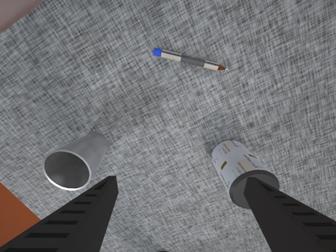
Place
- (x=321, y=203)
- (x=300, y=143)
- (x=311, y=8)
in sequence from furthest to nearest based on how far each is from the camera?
(x=321, y=203)
(x=300, y=143)
(x=311, y=8)

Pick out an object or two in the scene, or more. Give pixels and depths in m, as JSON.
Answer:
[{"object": "cup", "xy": [71, 165], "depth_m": 0.268}, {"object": "can", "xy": [238, 169], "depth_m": 0.220}, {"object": "marker", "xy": [187, 59], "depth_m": 0.246}]

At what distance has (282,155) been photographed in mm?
317

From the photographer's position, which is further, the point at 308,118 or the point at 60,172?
the point at 308,118

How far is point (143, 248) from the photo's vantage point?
426mm

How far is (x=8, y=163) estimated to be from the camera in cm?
33.5

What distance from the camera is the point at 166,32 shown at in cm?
24.4

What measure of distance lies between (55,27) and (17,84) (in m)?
0.133

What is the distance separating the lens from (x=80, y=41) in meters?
0.250

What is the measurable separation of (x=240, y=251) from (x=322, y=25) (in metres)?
0.566

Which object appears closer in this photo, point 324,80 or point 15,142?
point 324,80

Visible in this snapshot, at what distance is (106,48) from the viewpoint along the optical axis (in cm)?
25.3

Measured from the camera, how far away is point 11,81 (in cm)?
27.4

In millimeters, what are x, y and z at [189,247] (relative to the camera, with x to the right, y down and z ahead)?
(62, 355, 422)

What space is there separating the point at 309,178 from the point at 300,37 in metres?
0.308

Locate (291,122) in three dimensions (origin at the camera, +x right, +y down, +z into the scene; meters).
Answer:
(0.249, -0.007, 0.293)

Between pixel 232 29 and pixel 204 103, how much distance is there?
0.426 ft

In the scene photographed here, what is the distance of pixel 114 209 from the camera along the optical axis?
377 mm
